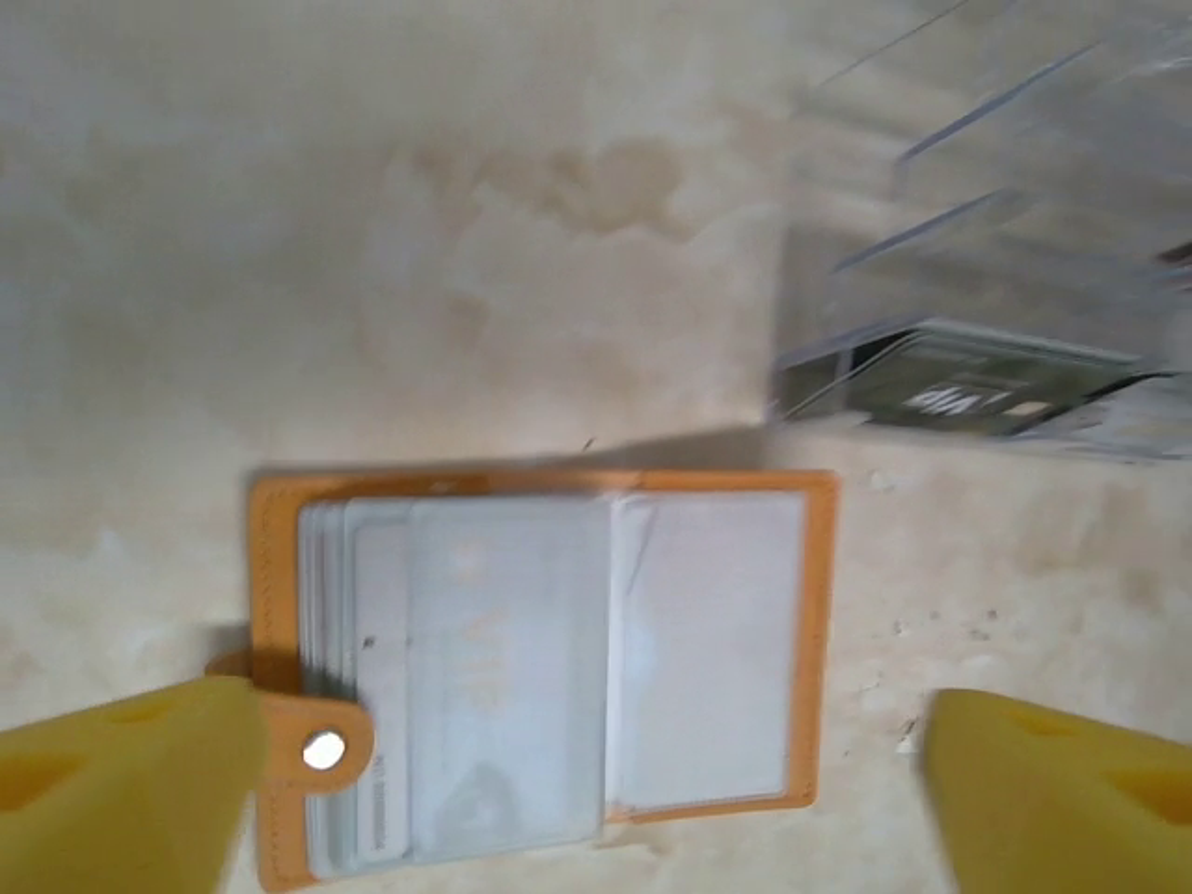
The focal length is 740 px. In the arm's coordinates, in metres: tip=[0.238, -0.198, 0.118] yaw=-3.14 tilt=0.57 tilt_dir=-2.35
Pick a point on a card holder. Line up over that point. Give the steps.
Card holder: pixel (785, 688)
Going straight down, the gripper lands at: (429, 567)
Error right in the picture ≈ 0.108 m
Error up in the picture ≈ -0.046 m
Picture right, in the arm's axes = (cos(yaw), sin(yaw)) = (cos(-3.14), sin(-3.14)) = (-1.000, -0.002)
Picture up, in the arm's axes = (-sin(yaw), cos(yaw)) = (0.002, -1.000)
Move = error right × picture right + error up × picture up = 0.108 × (-1.000, -0.002) + (-0.046) × (0.002, -1.000) = (-0.108, 0.046) m
New position = tip + move = (0.238, -0.198) + (-0.108, 0.046) = (0.130, -0.152) m
Distance to move = √((-0.108)² + 0.046²) = 0.117 m
Lined up already (within 0.02 m)? 0.117 ≥ 0.02, so no
